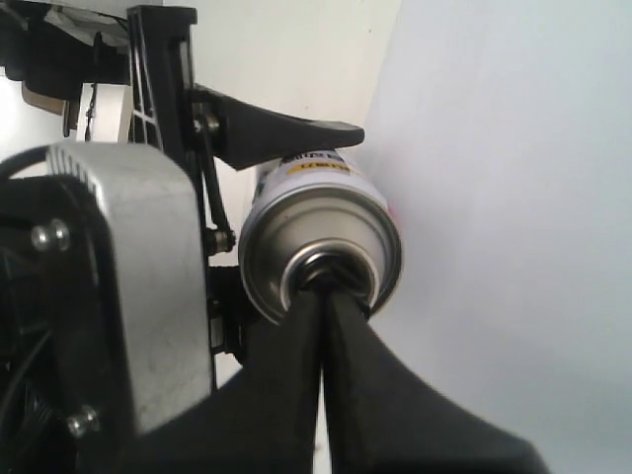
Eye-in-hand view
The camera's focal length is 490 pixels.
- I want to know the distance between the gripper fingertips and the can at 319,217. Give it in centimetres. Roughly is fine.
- 4 centimetres
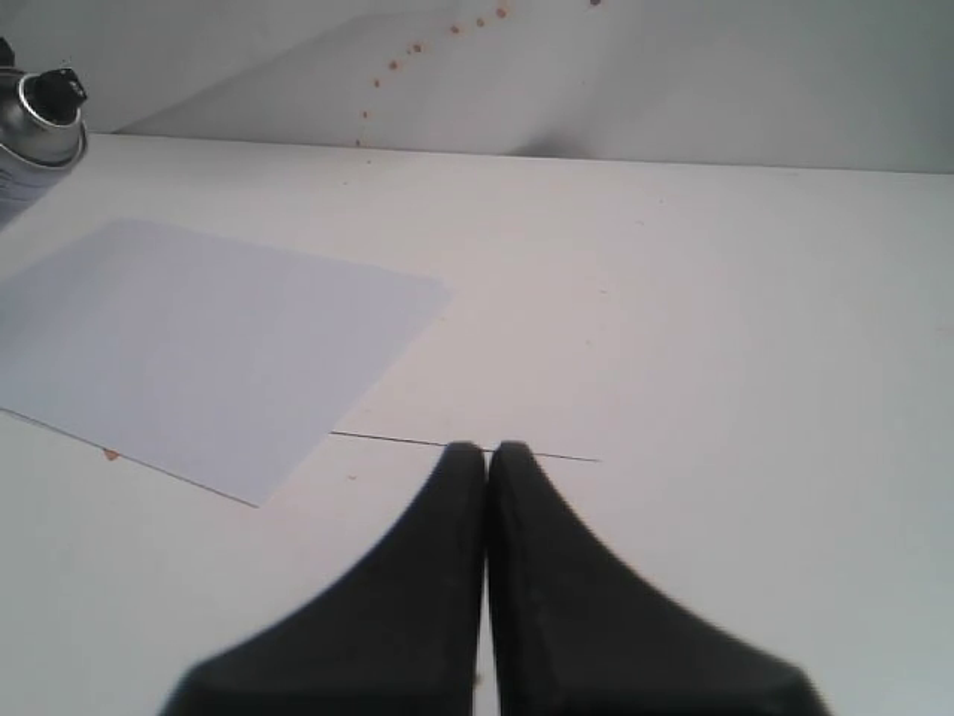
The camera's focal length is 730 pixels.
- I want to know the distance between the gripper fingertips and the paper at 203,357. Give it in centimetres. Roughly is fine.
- 36 centimetres
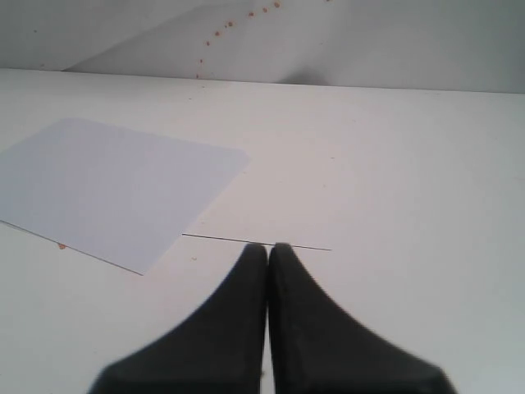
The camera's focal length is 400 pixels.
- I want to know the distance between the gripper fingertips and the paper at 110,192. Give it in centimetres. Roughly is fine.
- 36 centimetres
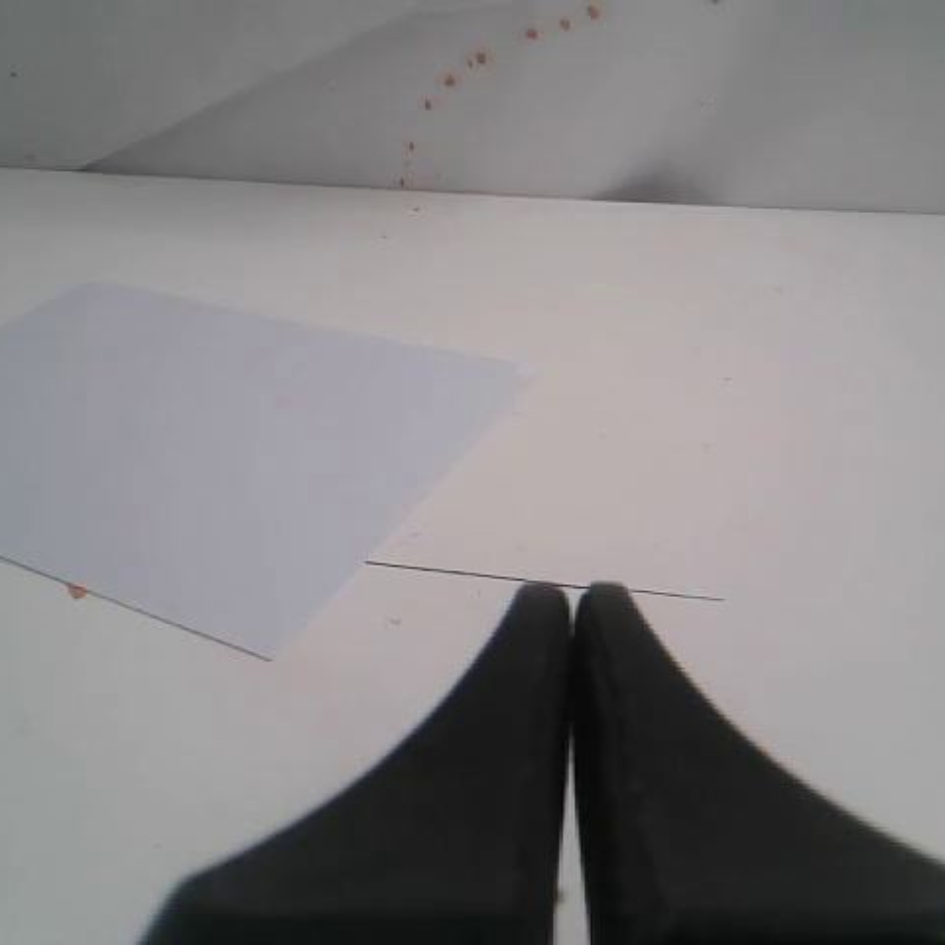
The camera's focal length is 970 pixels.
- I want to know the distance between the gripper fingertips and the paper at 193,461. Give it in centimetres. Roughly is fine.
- 36 centimetres
